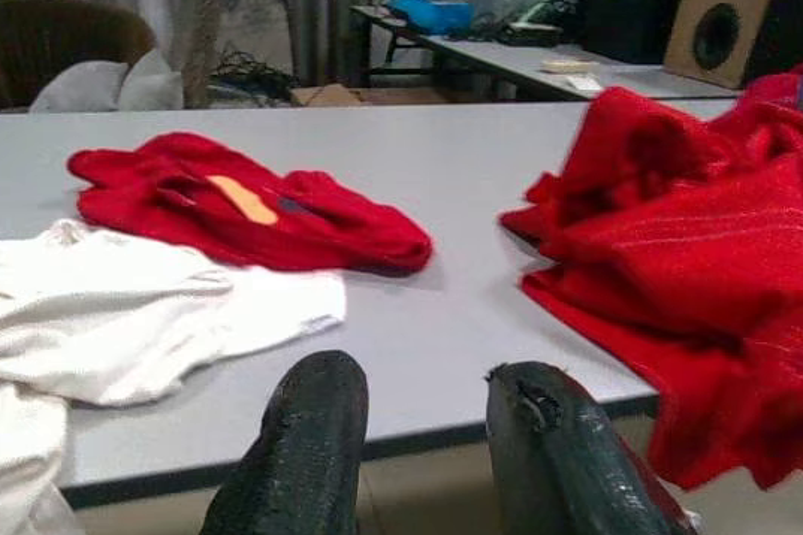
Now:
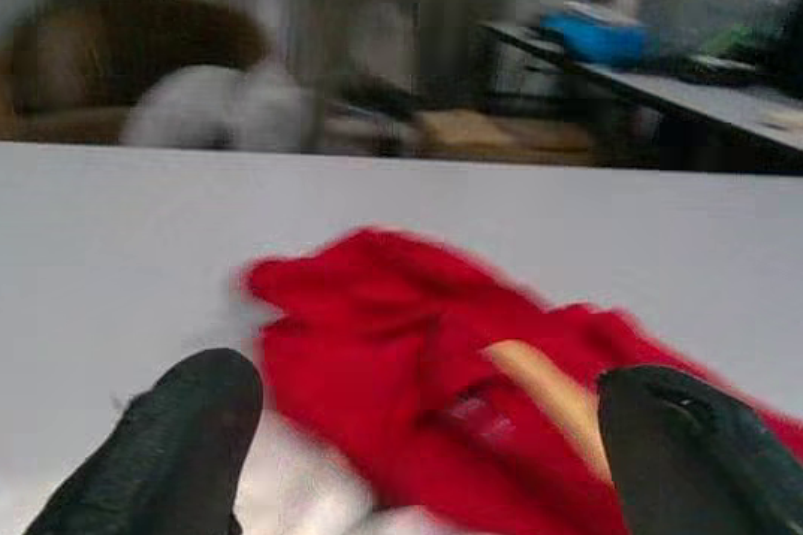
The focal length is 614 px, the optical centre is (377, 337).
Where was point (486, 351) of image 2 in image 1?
[199, 178]
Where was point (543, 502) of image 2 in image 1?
[212, 237]
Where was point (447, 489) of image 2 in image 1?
[160, 235]
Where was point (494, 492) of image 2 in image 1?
[186, 235]
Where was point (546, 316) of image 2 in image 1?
[256, 169]
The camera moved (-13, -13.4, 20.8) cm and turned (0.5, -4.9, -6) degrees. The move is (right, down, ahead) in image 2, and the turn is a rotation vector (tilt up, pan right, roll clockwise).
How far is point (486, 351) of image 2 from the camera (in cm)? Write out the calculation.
In image 1: (199, 178)
Lens distortion: small
Corrected for the turn = (199, 178) rotated by (-0.5, 4.9, 6) degrees = (272, 172)
Disparity in x = 272 - 486 = -214 px
Pixels from centre = 272 - 377 = -105 px
Depth = (focal length * move right - pixels from centre * move ahead) / disparity = (614 * (-13) - (-105) * 20.8) / (-214) = (-7982 - (-2184)) / (-214) = -5798 / (-214) = 27.1 cm
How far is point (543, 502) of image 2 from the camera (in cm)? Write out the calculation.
In image 1: (212, 237)
Lens distortion: small
Corrected for the turn = (212, 237) rotated by (-0.5, 4.9, 6) degrees = (278, 231)
Disparity in y = 231 - 502 = -271 px
Pixels from centre = 231 - 337 = -106 px
Depth = (focal length * move down - pixels from centre * move ahead) / disparity = (614 * (-13.4) - (-106) * 20.8) / (-271) = (-8227.6 - (-2204.8)) / (-271) = -6022.8 / (-271) = 22.2 cm
